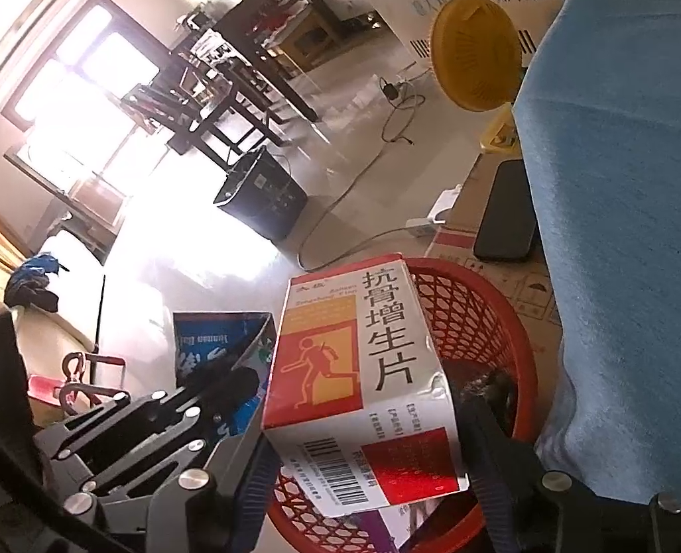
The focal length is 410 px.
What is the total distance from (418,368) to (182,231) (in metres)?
2.758

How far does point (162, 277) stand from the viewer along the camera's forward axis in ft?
8.058

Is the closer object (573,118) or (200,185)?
(573,118)

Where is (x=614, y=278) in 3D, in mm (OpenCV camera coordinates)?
(119, 0, 150)

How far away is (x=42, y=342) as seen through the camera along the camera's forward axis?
7.982 feet

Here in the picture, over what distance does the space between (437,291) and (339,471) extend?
0.224 meters

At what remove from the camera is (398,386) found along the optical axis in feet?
0.311

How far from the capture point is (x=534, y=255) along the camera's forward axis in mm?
376

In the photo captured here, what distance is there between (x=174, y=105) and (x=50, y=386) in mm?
1893

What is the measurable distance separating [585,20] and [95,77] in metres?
5.377

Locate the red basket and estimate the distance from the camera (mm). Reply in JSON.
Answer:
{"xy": [485, 318], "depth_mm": 269}

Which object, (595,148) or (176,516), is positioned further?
(595,148)

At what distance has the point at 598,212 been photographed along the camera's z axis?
6.69 inches

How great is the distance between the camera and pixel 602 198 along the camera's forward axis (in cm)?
17.2

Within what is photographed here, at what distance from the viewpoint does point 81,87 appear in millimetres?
3837

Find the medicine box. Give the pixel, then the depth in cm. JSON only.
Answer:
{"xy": [362, 391], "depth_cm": 9.7}

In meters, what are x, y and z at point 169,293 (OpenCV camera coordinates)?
(-0.992, 0.088, 2.221)

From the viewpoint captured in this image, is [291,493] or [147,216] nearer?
[291,493]

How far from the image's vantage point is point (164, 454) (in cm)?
15.4
